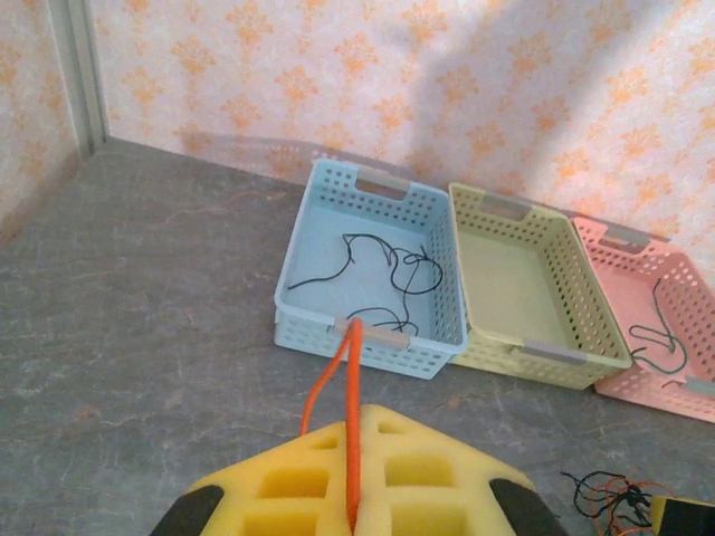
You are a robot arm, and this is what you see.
Depth to pixel (348, 201), please.
Answer:
675 millimeters
Work out how far pixel (209, 149) is from the camera's viewpoint.
Answer:
690 millimeters
Is the camera more than 300 millimeters away from pixel (144, 99)? Reply YES or NO.
Answer:
YES
Relative to pixel (531, 348), how far back does pixel (403, 139) sit?
Answer:
172 millimeters
distance camera pixel (664, 97)
Answer:
587 millimeters
Depth estimate for pixel (158, 116), please.
Answer:
658 millimeters
